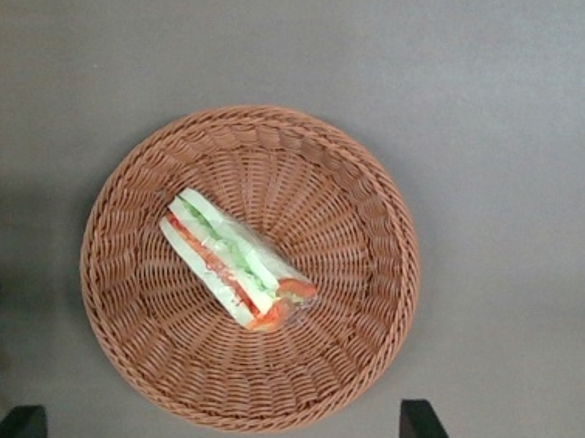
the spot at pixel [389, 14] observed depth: 21.1 in
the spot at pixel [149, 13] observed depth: 21.1 in
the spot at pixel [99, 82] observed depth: 21.5 in
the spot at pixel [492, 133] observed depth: 21.9 in
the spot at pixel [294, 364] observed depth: 22.8 in
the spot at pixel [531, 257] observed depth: 22.8 in
